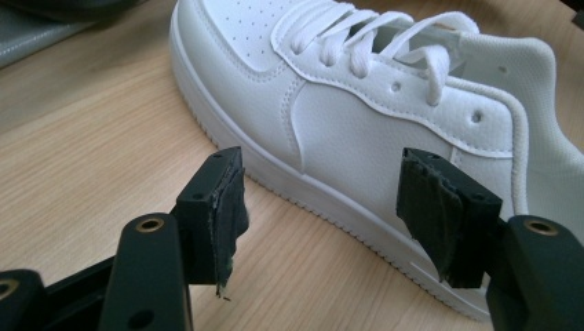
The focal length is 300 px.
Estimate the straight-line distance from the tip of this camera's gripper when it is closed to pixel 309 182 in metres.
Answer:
0.043

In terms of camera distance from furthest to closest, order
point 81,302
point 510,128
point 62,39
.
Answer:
1. point 62,39
2. point 510,128
3. point 81,302

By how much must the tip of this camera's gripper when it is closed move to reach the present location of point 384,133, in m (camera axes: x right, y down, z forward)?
(0.030, -0.016, 0.016)

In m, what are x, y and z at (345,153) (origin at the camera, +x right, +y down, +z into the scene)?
(0.025, -0.006, 0.139)

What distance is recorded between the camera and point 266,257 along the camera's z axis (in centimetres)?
16.0

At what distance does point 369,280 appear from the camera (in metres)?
0.170

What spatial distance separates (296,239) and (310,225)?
1.2 cm

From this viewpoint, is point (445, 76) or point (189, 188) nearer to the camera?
point (189, 188)

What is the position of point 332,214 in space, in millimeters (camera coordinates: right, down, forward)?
(23, 27, 167)

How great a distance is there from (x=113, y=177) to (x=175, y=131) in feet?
0.138

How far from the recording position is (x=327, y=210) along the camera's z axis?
0.545 ft

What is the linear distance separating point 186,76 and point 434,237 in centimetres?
15.1

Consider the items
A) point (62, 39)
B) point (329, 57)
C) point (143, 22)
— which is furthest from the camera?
point (143, 22)

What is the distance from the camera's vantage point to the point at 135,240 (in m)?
0.064

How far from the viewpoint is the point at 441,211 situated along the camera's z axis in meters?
0.079

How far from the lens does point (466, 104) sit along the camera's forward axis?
11.0 centimetres

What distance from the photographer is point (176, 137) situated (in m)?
0.178

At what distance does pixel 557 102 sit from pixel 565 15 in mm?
189

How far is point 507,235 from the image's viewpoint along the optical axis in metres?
0.066

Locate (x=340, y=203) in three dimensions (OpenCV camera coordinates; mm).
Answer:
(25, 19, 153)

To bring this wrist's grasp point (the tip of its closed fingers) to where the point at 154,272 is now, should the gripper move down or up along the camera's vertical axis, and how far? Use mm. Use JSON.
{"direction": "down", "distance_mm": 18}

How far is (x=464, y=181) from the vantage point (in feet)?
0.252

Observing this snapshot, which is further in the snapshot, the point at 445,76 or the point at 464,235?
the point at 445,76

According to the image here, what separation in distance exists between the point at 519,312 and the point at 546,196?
135 millimetres

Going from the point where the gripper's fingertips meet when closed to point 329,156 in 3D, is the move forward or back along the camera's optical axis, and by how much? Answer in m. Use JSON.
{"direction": "forward", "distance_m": 0.031}

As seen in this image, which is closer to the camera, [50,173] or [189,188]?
[189,188]

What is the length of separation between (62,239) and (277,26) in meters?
0.146
